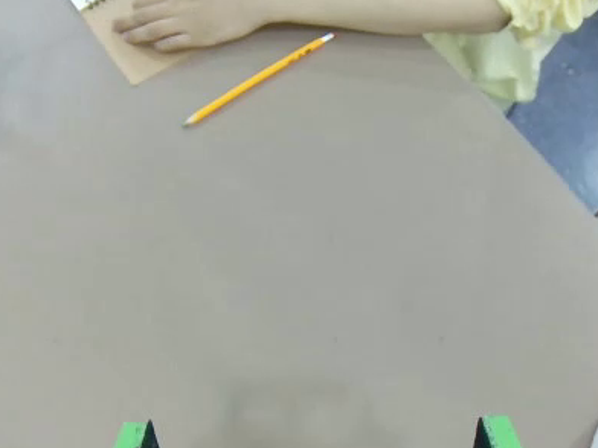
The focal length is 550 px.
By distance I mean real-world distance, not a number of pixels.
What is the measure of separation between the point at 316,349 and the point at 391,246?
0.111 m

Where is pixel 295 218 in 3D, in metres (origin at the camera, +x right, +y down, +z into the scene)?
(-0.003, -0.005, 0.480)

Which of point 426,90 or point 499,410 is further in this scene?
point 426,90

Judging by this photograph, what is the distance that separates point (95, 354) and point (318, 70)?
33.7 cm

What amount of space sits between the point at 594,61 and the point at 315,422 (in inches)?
72.42

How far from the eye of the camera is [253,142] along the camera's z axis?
50.6 centimetres

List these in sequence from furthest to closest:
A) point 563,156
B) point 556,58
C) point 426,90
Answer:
point 556,58 → point 563,156 → point 426,90

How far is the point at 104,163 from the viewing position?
494 millimetres

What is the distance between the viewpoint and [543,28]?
19.66 inches

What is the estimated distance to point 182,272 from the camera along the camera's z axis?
18.07 inches

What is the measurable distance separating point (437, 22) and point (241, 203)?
25.9cm

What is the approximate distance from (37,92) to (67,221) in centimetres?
15.9

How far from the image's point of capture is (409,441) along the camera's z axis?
413 mm

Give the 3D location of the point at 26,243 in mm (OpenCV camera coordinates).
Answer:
(-248, 13, 464)

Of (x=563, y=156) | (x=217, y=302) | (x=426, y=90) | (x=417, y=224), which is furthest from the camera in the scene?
(x=563, y=156)

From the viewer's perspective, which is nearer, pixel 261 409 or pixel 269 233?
pixel 261 409

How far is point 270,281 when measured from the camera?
1.504 ft

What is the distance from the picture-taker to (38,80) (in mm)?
530

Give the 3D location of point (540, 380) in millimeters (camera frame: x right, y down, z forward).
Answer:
(208, 132, 433)

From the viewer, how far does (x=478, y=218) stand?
1.596 ft

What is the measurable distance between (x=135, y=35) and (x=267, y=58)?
0.453 ft

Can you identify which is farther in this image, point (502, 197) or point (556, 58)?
point (556, 58)

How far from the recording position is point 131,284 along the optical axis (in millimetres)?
454
